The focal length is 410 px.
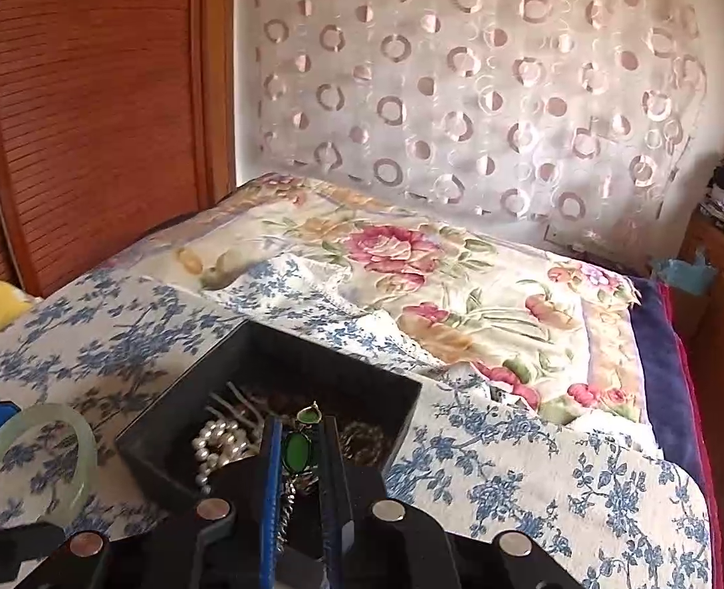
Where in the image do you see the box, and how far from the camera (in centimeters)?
(169, 433), 21.6 centimeters

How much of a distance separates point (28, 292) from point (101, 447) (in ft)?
2.576

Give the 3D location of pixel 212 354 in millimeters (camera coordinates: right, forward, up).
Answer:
(-94, 245, -37)

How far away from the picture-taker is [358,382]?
0.255 metres

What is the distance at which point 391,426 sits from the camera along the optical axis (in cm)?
25.2

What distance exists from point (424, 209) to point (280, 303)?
142.6 centimetres

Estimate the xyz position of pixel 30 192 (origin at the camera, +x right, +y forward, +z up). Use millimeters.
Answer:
(-726, 675, 252)

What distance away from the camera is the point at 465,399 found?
30.9 centimetres

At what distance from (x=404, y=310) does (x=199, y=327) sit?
601 millimetres

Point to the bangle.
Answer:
(0, 453)

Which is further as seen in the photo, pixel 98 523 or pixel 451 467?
pixel 451 467

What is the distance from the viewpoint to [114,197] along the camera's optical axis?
94.3cm

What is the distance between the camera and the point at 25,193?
66.4 cm

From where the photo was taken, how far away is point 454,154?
1901mm

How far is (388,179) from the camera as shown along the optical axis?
2078 millimetres

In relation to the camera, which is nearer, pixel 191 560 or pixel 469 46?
pixel 191 560

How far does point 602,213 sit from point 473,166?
2.267ft

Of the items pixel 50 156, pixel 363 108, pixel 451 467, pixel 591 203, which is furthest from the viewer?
pixel 363 108

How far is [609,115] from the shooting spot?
59.71 inches

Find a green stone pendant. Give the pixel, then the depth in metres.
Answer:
(297, 450), 0.119 metres
